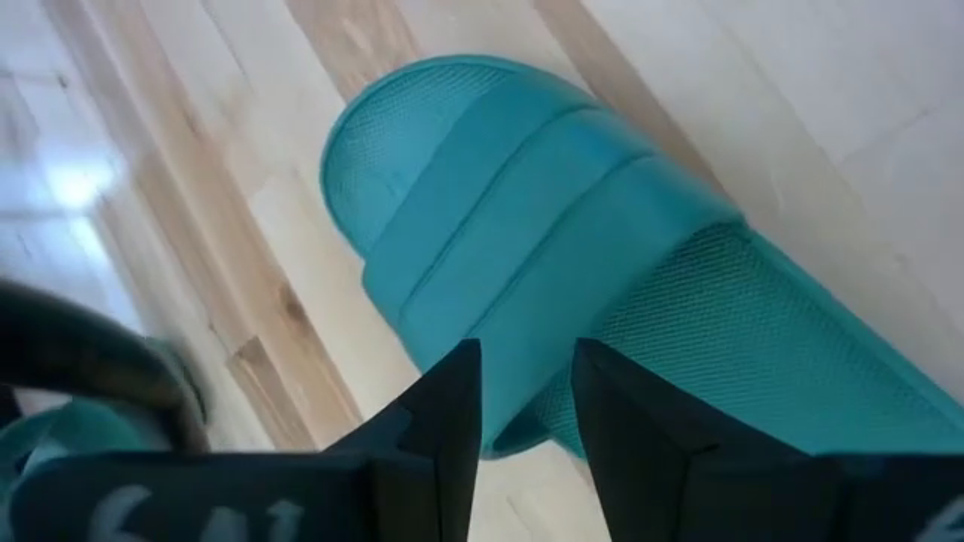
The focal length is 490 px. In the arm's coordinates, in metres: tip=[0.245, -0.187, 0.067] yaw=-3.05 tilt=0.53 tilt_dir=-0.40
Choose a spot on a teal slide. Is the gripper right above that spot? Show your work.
Teal slide: at (539, 238)
Going straight down, the gripper lands at: (554, 345)
Offset right in the image: about -0.006 m
Offset up in the image: about 0.027 m
Image right, in the arm's axes = (cos(yaw), sin(yaw)) = (cos(-3.05), sin(-3.05)) = (-0.996, -0.091)
Image up, in the arm's axes = (-sin(yaw), cos(yaw)) = (0.091, -0.996)
Move = offset right * image right + offset up * image up = -0.006 * (-0.996, -0.091) + 0.027 * (0.091, -0.996) = (0.008, -0.026) m
Goal = tip + move = (0.245, -0.187) + (0.008, -0.026) = (0.253, -0.213) m
Length of the move = sqrt(0.008^2 + (-0.026)^2) = 0.027 m
Lined up (within 0.02 m)? 0.027 >= 0.02, so no
